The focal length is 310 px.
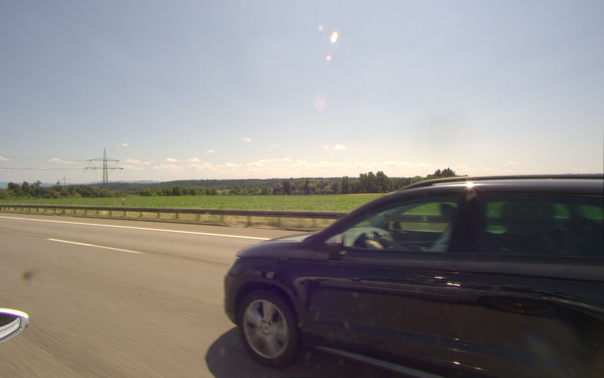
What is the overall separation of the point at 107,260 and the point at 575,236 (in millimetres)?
8464

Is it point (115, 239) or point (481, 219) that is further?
point (115, 239)

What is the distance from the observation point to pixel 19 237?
11695 mm

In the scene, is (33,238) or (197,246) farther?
(33,238)

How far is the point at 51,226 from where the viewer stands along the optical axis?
51.2 ft

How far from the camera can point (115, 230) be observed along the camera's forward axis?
46.0ft

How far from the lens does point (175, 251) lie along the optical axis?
8593mm

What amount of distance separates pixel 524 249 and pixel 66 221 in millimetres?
23413

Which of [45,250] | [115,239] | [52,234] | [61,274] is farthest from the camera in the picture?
[52,234]

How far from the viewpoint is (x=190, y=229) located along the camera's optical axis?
14632 millimetres

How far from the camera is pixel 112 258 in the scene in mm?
7606

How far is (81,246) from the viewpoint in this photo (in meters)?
9.50

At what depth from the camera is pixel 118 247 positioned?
9.21m

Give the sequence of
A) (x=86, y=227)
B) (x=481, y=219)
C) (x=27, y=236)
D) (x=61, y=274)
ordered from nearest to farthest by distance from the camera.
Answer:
(x=481, y=219), (x=61, y=274), (x=27, y=236), (x=86, y=227)

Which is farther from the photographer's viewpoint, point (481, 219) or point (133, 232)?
point (133, 232)

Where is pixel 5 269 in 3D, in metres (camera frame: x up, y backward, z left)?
(-1.51, -6.46, 6.21)

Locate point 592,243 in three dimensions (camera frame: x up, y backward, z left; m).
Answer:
(-0.29, -1.90, -1.79)

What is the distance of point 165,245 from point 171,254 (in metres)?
2.02

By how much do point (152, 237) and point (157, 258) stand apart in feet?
14.9

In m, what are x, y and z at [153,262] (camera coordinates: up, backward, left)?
(-1.50, -7.10, 3.42)

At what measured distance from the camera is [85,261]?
7.23 meters

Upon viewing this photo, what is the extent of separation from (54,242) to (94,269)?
570cm

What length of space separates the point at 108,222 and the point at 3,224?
212 inches
